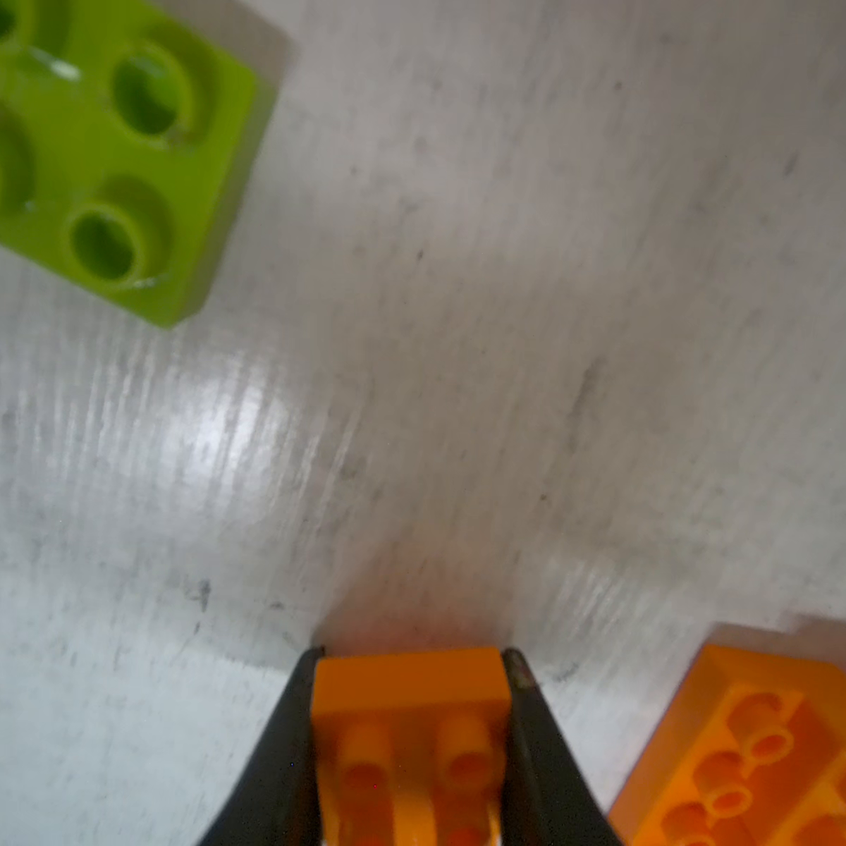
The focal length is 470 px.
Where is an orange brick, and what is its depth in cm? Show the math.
Pixel: (407, 715)
Opposite edges: (316, 747), (504, 747)
Apparent size = 504 - 316 = 188 px
Real size ≈ 2.9 cm
Distance = focal length · real size / apparent size = 470 · 2.9 / 188 = 7.2 cm
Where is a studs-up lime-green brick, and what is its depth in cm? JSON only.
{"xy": [64, 121], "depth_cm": 6.0}
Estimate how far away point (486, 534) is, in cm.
9.1
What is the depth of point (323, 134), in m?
0.067
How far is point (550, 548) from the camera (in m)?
0.093
